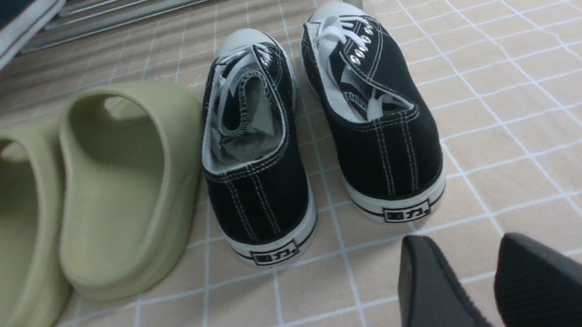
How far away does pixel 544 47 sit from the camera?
37.7cm

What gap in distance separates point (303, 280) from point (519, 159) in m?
0.174

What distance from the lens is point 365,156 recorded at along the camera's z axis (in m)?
0.247

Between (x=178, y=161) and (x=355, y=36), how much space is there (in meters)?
0.168

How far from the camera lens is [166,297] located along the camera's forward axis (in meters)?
0.284

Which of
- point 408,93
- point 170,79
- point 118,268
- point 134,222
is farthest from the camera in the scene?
point 170,79

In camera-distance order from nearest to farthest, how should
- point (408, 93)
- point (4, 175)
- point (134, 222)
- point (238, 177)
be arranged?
point (238, 177) < point (408, 93) < point (134, 222) < point (4, 175)

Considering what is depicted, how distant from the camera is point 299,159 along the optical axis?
27.3cm

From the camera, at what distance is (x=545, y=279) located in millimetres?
87

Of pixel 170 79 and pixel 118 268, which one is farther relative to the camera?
pixel 170 79

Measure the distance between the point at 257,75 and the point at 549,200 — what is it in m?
0.208

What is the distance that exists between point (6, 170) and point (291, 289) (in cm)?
28.1

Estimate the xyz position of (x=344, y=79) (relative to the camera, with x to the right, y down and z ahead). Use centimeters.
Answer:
(3.1, -6.2, 28.1)

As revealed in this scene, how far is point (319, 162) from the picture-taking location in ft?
1.119

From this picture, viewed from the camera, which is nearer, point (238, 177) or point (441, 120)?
point (238, 177)

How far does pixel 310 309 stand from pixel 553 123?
22.6 centimetres

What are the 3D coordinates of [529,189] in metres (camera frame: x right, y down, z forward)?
(0.152, 0.012, 0.274)

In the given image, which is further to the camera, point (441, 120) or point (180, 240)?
point (441, 120)

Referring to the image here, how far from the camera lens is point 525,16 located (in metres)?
0.421

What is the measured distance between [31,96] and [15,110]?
0.102 ft

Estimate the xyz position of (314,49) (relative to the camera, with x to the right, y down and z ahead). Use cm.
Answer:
(1.1, -9.1, 30.8)

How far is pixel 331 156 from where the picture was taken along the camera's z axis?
0.342 m

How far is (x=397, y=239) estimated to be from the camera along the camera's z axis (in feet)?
0.887
